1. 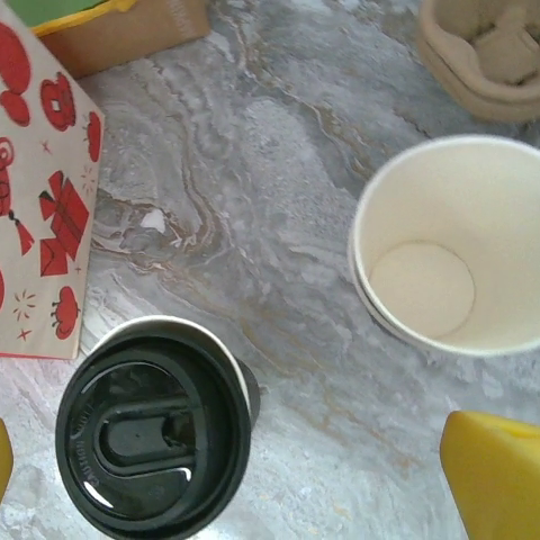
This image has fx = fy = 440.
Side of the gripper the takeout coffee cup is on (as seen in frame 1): left
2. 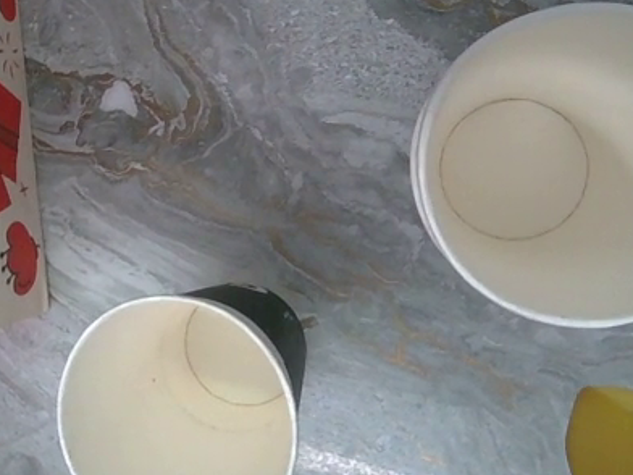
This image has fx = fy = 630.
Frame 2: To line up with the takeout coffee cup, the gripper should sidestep right.
